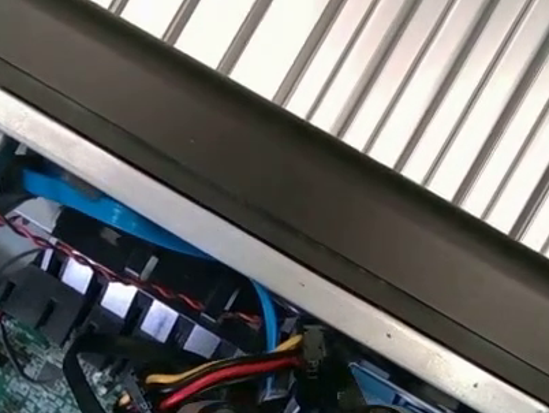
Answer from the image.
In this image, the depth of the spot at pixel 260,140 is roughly 156 millimetres.
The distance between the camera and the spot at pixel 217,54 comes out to 338 millimetres.
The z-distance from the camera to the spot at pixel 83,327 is 233 millimetres.
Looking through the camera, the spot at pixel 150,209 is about 157 millimetres away.
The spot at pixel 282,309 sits 208 millimetres from the camera.
